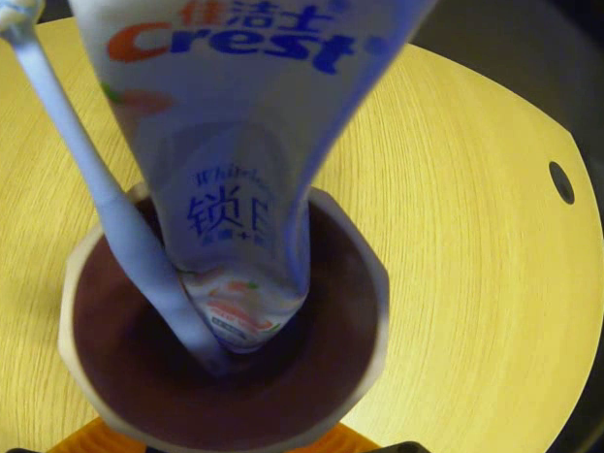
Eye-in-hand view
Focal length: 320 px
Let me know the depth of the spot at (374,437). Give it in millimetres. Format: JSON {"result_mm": 149}
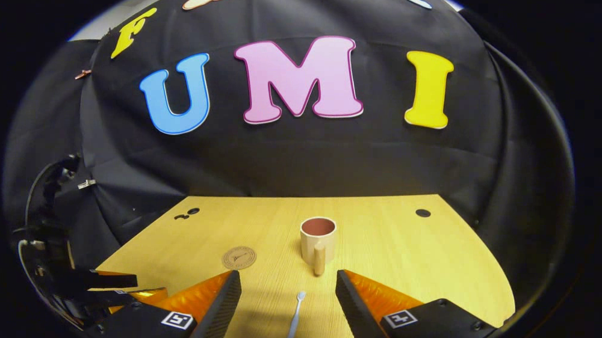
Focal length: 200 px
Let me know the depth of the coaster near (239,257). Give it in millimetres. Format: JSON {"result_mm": 407}
